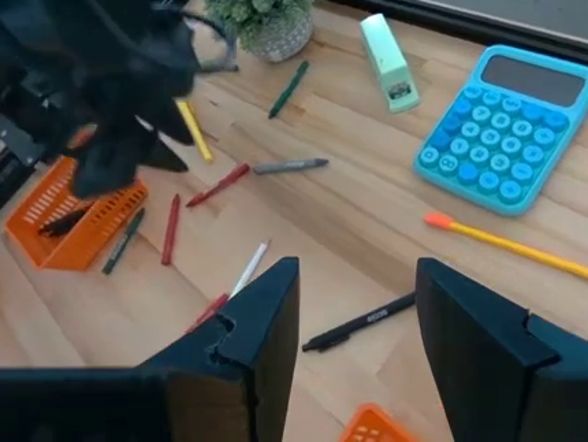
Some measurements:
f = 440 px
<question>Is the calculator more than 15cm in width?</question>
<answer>No.</answer>
